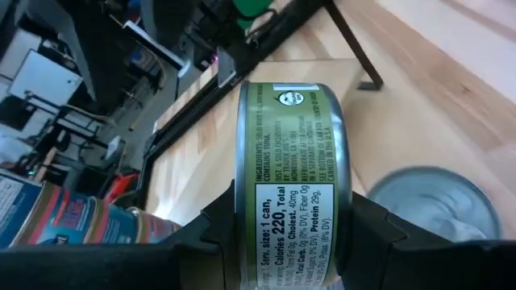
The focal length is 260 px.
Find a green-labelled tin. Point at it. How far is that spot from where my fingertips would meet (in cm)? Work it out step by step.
Where the fingertips would meet: pixel (284, 193), depth ≈ 11.0 cm
Green-labelled tin: pixel (293, 181), depth ≈ 7.9 cm
Forward = object depth − fingertip depth = 7.9 − 11.0 = -3.1 cm
Right of the fingertips ≈ 0.0 cm
Down from the fingertips ≈ -0.9 cm
Distance = √(forward² + right² + down²) = √((-3.1)² + 0.0² + (-0.9)²) = 3.2 cm
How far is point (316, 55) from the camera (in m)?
0.41
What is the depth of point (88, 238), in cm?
21.4
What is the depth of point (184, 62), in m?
3.79
